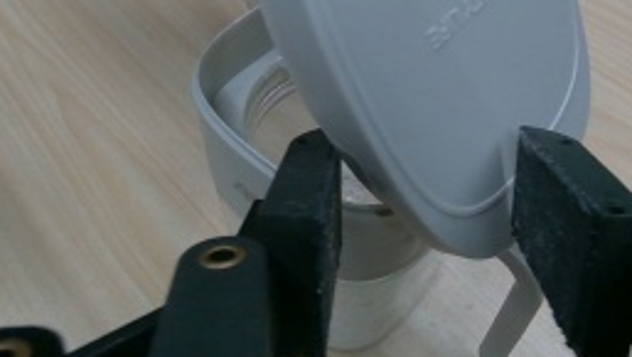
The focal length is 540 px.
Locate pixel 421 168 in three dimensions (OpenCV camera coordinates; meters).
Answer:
(0.019, -0.002, 0.094)

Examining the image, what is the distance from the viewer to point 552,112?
13.1 cm

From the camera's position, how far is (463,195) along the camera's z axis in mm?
101

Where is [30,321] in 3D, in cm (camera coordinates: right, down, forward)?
(-10.2, 5.1, 21.2)

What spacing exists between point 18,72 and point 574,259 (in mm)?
280

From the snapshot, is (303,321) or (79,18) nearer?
(303,321)

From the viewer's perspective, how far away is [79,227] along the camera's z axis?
0.23 m

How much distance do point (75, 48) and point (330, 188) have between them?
25.1 centimetres

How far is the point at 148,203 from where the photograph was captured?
238mm

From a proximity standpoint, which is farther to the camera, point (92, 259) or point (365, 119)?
point (92, 259)

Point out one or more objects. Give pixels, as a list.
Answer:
- container (237, 156)

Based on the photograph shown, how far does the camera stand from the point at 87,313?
21.3cm

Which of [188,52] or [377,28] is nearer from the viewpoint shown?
[377,28]

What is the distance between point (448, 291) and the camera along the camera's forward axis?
214mm

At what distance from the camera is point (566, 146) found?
0.09 meters

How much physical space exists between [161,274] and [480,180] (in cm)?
15.1

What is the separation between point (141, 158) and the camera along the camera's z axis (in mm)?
250
